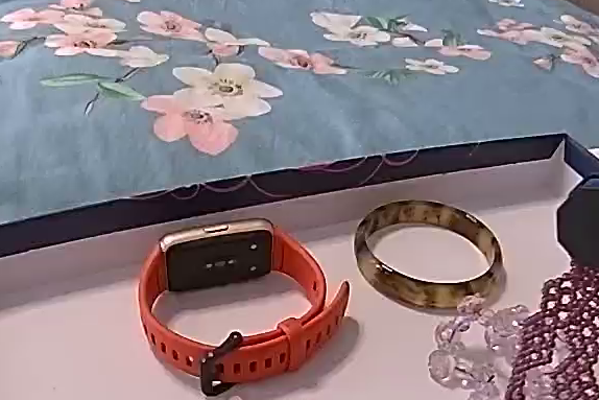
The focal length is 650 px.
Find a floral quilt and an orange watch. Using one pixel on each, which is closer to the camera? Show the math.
Floral quilt: pixel (180, 2), depth ~ 76.3 cm
Orange watch: pixel (232, 252), depth ~ 23.5 cm
Compare the depths: 23.5 < 76.3
Closer: orange watch
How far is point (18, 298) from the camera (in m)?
0.231
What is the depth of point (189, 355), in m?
0.201
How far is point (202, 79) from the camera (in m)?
0.524
